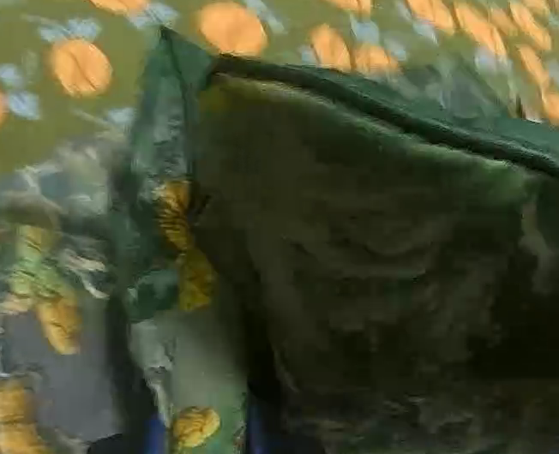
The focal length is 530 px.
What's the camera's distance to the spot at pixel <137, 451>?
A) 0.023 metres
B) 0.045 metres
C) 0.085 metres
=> C) 0.085 metres
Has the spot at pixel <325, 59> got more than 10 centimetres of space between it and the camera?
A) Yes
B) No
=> A) Yes
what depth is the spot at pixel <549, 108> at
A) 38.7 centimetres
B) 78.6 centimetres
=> A) 38.7 centimetres
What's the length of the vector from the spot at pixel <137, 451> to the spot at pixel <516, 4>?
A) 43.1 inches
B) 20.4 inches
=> B) 20.4 inches
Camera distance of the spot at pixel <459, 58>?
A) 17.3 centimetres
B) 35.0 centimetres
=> B) 35.0 centimetres
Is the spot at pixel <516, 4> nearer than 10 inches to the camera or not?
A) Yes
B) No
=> B) No
